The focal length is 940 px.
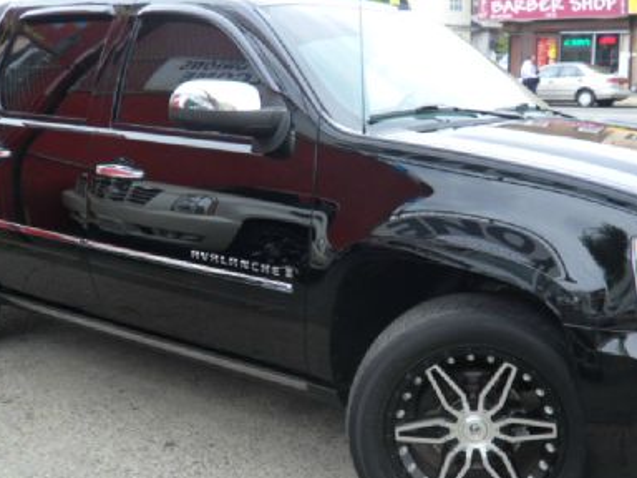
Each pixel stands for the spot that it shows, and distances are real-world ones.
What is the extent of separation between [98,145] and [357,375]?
157 cm

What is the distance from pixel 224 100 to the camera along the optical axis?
3.21 m

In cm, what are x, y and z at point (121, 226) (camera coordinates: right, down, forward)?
(-79, -5, 381)

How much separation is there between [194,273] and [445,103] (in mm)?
1185

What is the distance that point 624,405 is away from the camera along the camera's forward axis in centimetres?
262

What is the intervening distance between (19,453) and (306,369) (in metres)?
1.25

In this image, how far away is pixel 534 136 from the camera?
3335 millimetres

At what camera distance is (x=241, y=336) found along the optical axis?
11.6 ft

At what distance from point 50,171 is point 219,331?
1.12m

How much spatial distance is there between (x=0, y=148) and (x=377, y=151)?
2062mm

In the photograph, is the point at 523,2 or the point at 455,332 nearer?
the point at 455,332

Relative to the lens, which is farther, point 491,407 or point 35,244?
point 35,244

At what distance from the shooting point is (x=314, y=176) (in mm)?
3199

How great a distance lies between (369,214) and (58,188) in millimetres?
1638

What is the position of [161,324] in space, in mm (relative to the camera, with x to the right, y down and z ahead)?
(-638, 349, 3863)

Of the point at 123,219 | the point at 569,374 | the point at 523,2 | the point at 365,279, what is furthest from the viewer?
the point at 523,2

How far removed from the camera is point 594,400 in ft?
8.73

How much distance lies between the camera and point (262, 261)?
3352mm

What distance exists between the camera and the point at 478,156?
2935 millimetres

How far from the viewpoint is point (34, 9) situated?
445cm

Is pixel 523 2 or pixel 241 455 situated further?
pixel 523 2

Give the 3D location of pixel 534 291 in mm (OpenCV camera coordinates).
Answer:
(627, 151, 2706)

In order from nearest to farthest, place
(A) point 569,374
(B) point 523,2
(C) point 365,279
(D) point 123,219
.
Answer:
(A) point 569,374 → (C) point 365,279 → (D) point 123,219 → (B) point 523,2
